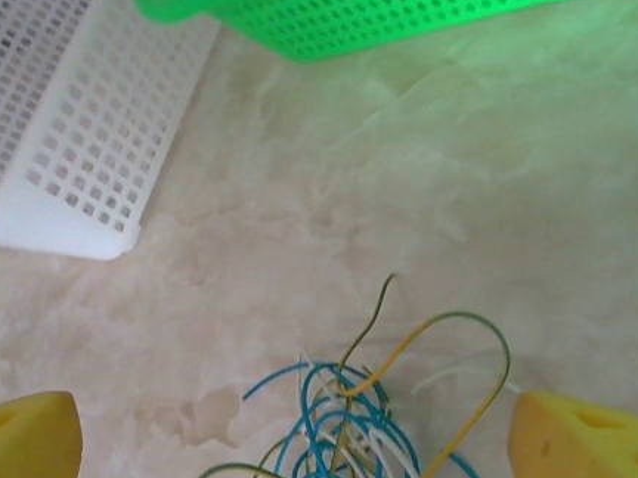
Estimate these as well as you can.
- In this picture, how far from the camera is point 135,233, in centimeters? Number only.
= 37.3
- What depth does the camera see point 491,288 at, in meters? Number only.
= 0.223
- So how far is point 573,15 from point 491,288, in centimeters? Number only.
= 12.6
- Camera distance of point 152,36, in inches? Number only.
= 13.8
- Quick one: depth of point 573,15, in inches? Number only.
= 9.8
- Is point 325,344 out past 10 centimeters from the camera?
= yes
